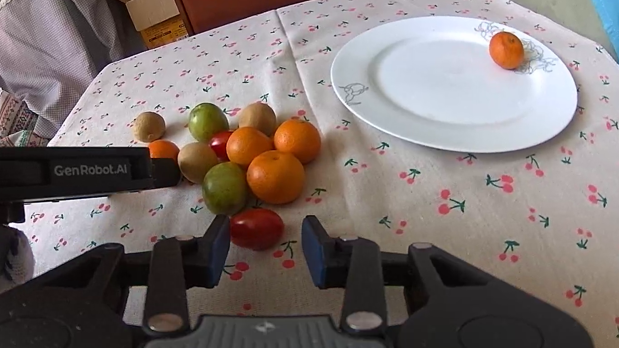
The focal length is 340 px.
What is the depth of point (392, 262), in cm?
8.6
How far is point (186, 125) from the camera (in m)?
0.289
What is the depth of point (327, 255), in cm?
9.4
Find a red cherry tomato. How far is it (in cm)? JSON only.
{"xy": [257, 228], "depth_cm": 16.2}
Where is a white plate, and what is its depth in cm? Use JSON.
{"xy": [426, 81], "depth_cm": 23.6}
